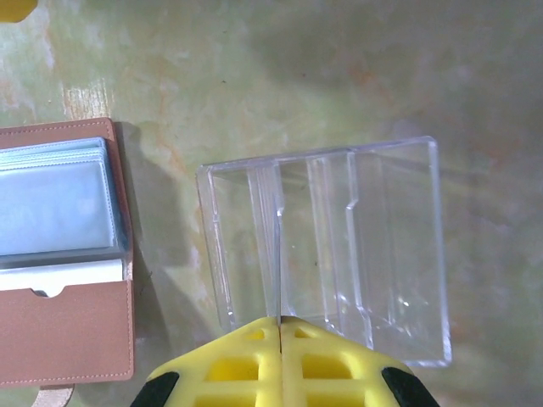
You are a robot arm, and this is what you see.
In camera coordinates, pixel (x=348, y=327) has a depth of 21.3 cm.
The distance separating pixel (x=297, y=81) and pixel (x=37, y=381) is roughly 23.9 cm.
Relative to the camera, pixel (x=37, y=381) sits at a depth of 19.9 cm.
The range from the camera to pixel (x=5, y=151) is 19.7 cm.
The range from the camera to pixel (x=371, y=46) is 19.2 cm.
